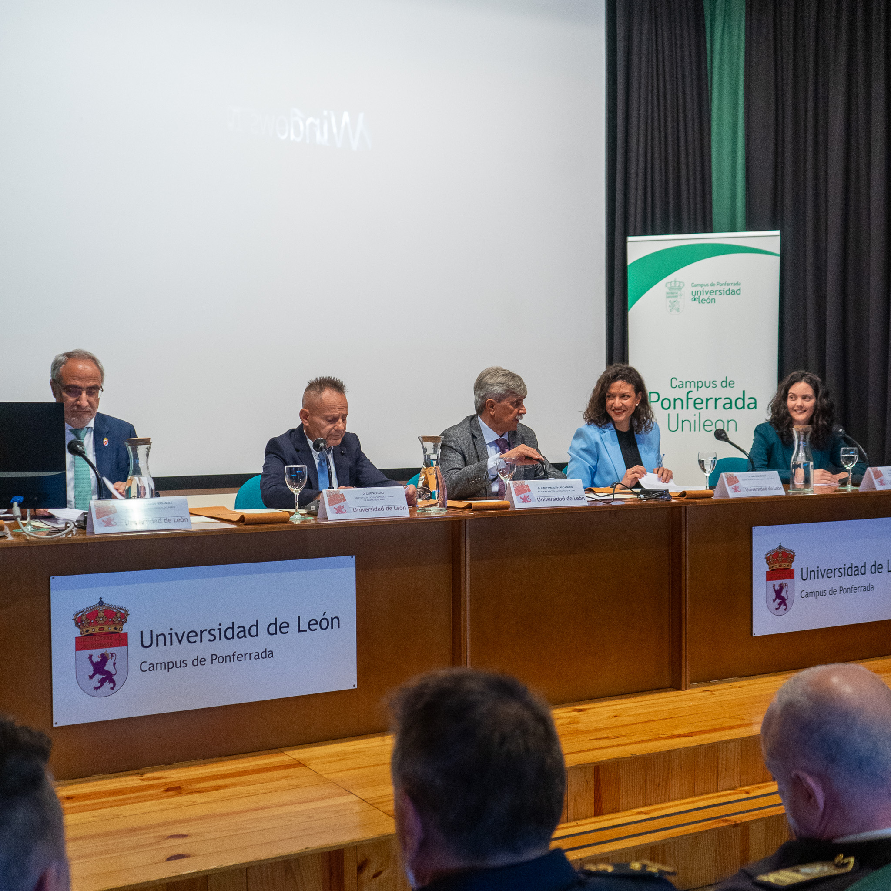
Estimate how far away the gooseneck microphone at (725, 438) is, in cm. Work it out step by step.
Edge pixels: (714, 432), (755, 467)
Physical size parallel to the image plane ≈ 18.4 cm
Apparent size = sqrt((755 - 714)^2 + (467 - 432)^2) = 54 px
Focal length ≈ 940 px
Distance = focal length * physical size / apparent size = 940 * 18.4 / 54 = 320.3 cm
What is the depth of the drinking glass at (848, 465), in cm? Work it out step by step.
Edge pixels: (849, 446), (848, 492)
Physical size parallel to the image plane ≈ 15.3 cm
Apparent size = sqrt((849 - 848)^2 + (492 - 446)^2) = 46 px
Distance = focal length * physical size / apparent size = 940 * 15.3 / 46 = 312.7 cm
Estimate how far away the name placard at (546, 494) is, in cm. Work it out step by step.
Edge pixels: (505, 496), (585, 493)
Physical size parallel to the image plane ≈ 22.0 cm
Apparent size = sqrt((585 - 505)^2 + (496 - 493)^2) = 80 px
Distance = focal length * physical size / apparent size = 940 * 22.0 / 80 = 258.5 cm
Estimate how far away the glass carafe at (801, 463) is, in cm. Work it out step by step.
Edge pixels: (801, 425), (801, 494)
Physical size parallel to the image plane ≈ 22.0 cm
Apparent size = 494 - 425 = 69 px
Distance = focal length * physical size / apparent size = 940 * 22.0 / 69 = 299.7 cm
